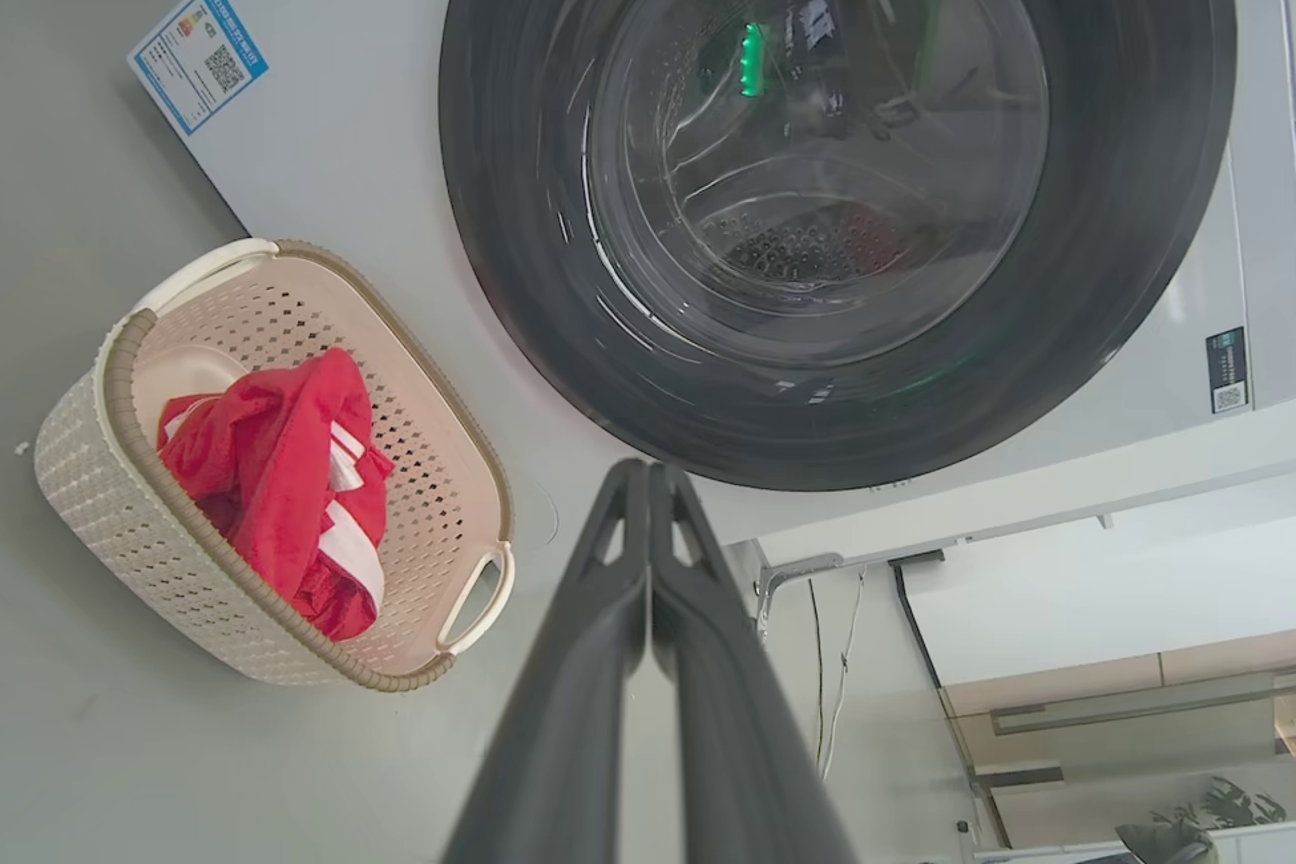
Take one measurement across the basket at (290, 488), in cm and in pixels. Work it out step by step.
Real size: about 24.5 cm
Opposite edges: (163, 616), (424, 356)
Size in the image = sqrt((424 - 163)^2 + (616 - 356)^2) = 368 px
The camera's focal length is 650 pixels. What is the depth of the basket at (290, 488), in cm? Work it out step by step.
Depth = focal length * real size / size in the image = 650 * 24.5 / 368 = 43.3 cm
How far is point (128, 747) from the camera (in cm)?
38.2
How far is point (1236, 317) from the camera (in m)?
0.416
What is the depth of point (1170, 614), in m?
3.285
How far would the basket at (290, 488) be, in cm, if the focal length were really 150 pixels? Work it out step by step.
Depth = focal length * real size / size in the image = 150 * 24.5 / 368 = 10.0 cm
